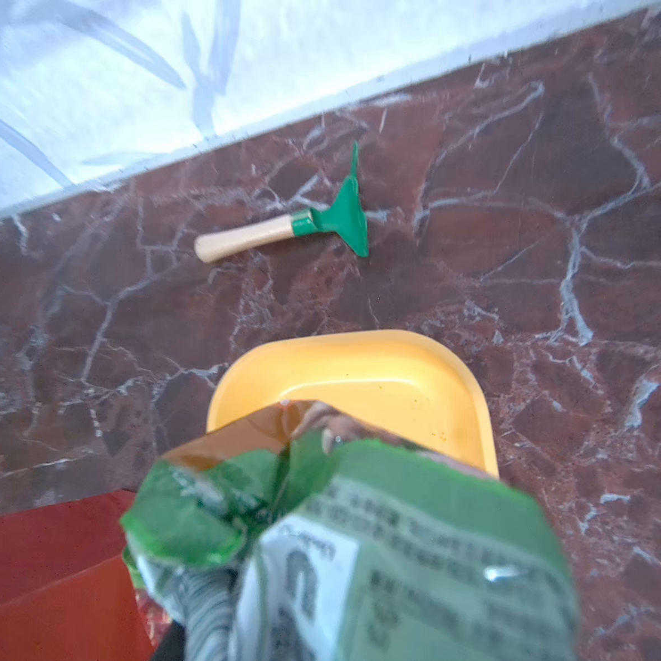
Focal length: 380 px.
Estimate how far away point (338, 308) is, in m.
0.303
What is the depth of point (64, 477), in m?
0.355
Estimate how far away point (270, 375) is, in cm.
26.0
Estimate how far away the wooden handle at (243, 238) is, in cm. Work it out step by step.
Actual span ≈ 8.8 cm
Edges: (195, 251), (291, 226)
Apparent span = √((291 - 195)² + (251 - 226)²) = 99 px
Distance from the camera = focal length · actual span / apparent span = 380 · 8.8 / 99 = 33.8 cm
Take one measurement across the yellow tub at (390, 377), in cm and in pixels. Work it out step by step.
Actual span ≈ 15.1 cm
Edges: (229, 368), (487, 409)
Apparent span = √((487 - 229)² + (409 - 368)²) = 261 px
